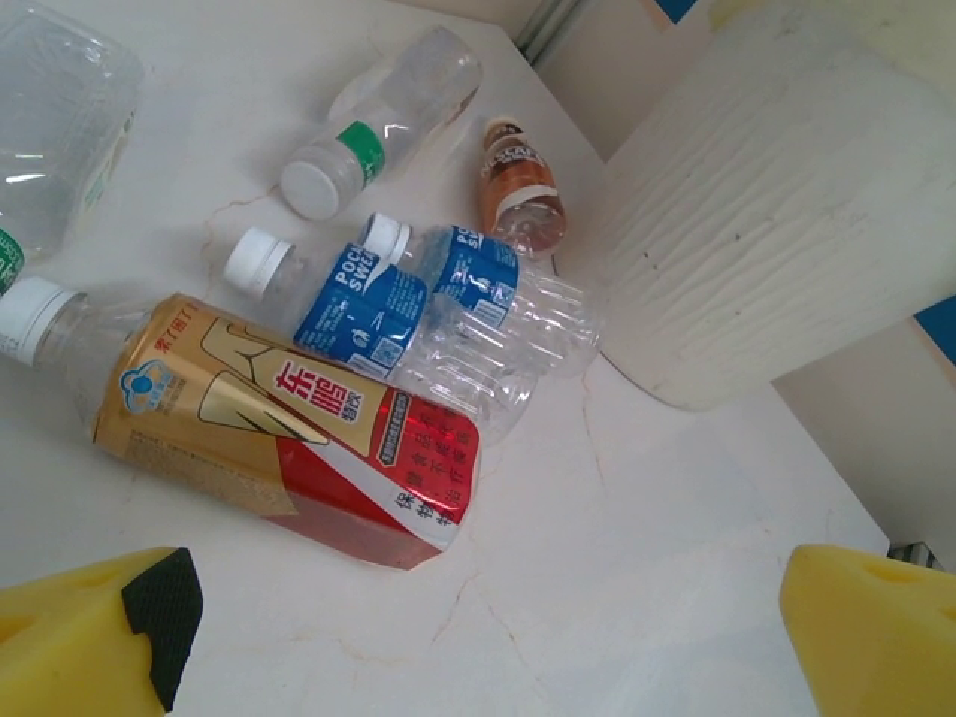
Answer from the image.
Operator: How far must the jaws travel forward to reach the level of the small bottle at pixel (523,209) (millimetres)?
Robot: 342 millimetres
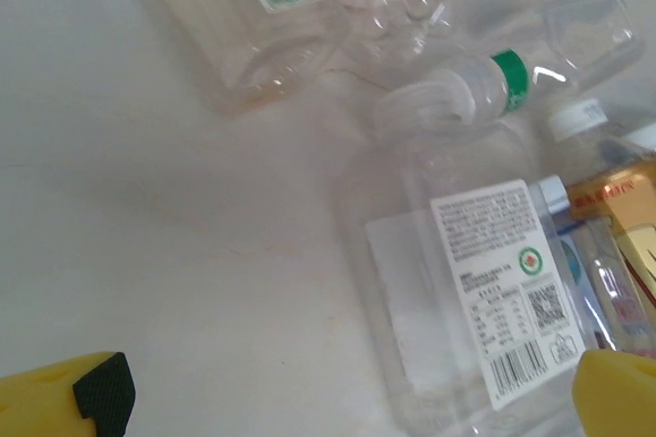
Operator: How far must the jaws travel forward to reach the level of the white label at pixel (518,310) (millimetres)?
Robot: 80 millimetres
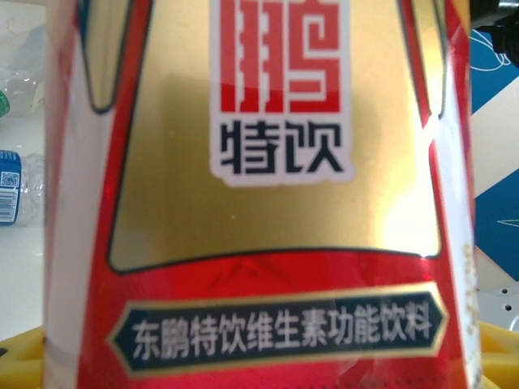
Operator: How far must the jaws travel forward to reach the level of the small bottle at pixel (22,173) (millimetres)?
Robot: 183 millimetres
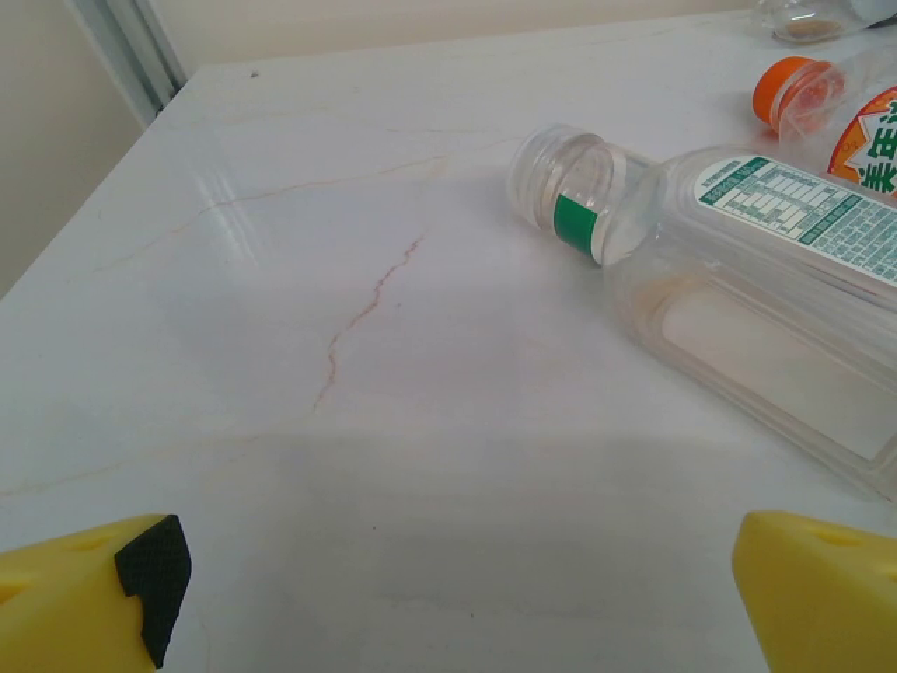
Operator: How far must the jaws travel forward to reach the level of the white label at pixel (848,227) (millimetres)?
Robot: 68 millimetres
